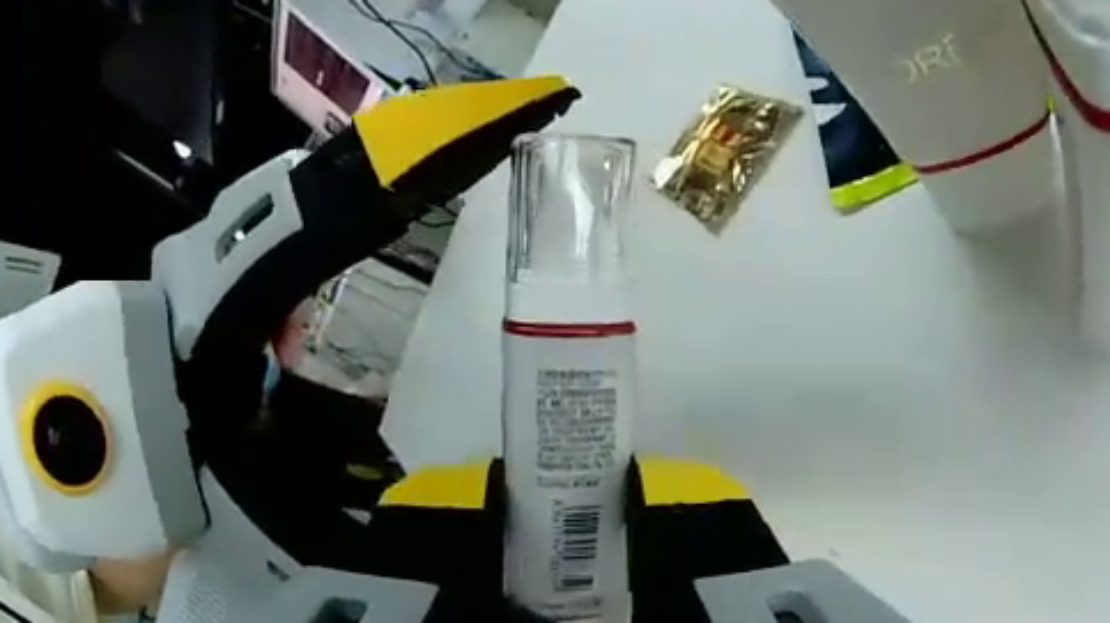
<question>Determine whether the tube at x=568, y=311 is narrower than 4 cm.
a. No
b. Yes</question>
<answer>b.</answer>
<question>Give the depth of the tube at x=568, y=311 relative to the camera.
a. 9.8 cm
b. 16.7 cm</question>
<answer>a.</answer>
